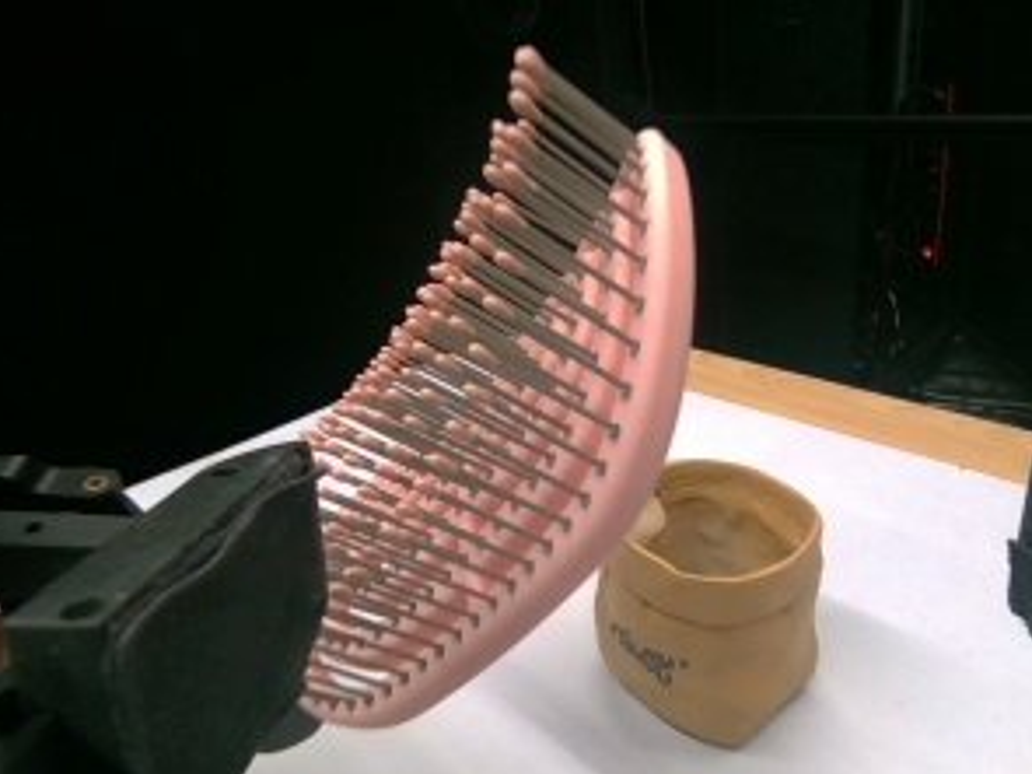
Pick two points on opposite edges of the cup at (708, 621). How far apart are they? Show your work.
Actual span ≈ 9.5 cm
Opposite edges: (654, 711), (790, 487)
Apparent span = sqrt((790 - 654)^2 + (711 - 487)^2) = 262 px
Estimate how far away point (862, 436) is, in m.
0.481
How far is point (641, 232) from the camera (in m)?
0.099
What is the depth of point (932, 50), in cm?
169.3
